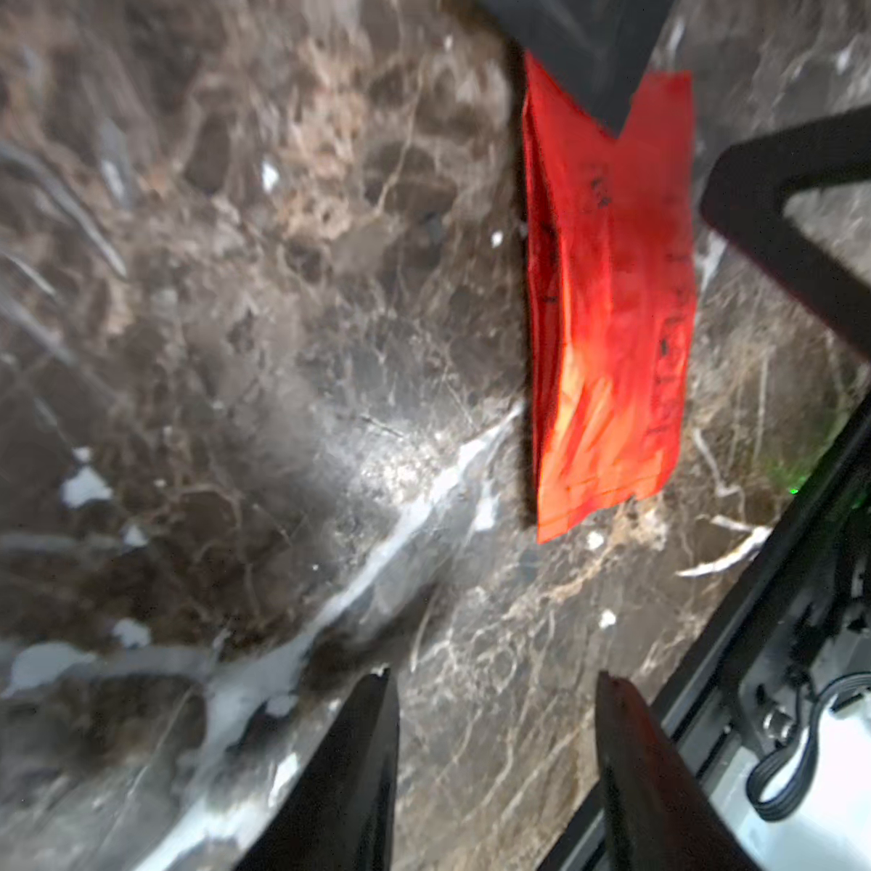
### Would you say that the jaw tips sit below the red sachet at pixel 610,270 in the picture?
Yes.

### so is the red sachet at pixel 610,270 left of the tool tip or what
no

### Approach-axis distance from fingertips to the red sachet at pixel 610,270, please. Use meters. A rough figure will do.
0.06 m along the approach axis.

